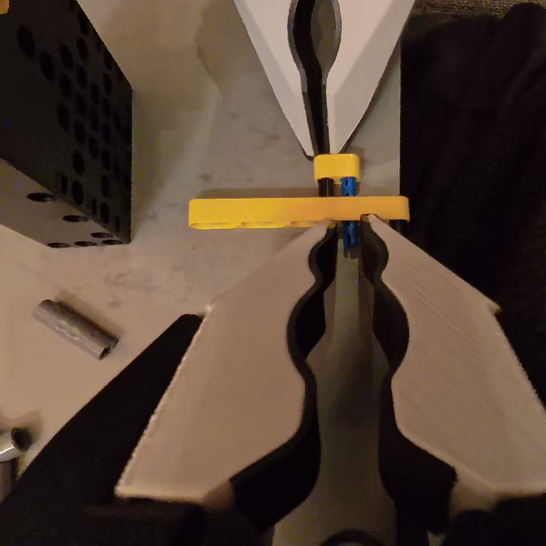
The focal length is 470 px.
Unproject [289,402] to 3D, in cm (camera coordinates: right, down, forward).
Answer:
(0.3, 2.1, 7.7)

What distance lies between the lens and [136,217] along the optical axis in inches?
6.48

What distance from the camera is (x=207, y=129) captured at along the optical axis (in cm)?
16.9

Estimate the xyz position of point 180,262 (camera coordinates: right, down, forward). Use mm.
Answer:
(-28, -3, 160)

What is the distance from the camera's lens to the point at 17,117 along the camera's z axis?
10.4 centimetres

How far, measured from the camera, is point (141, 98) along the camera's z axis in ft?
0.57

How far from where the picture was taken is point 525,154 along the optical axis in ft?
0.79

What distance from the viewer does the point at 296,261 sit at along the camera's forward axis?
0.366 feet

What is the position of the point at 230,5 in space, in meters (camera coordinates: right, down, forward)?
(-0.014, -0.097, 0.177)

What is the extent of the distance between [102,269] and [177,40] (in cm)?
8.5

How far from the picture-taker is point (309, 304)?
9.9 cm

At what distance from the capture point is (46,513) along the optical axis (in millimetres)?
67

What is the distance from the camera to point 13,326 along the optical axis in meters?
0.16
